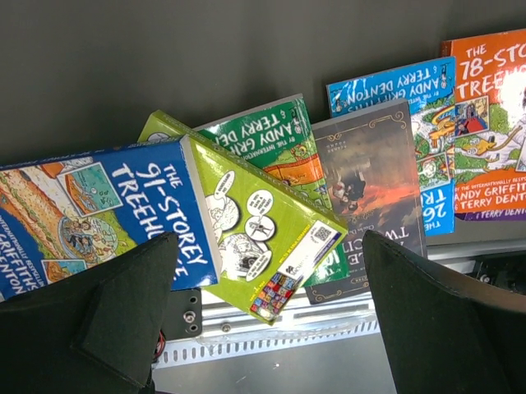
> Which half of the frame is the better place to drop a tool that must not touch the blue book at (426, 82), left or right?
Left
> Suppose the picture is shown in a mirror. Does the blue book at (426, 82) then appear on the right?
No
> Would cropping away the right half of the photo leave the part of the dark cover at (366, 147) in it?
No
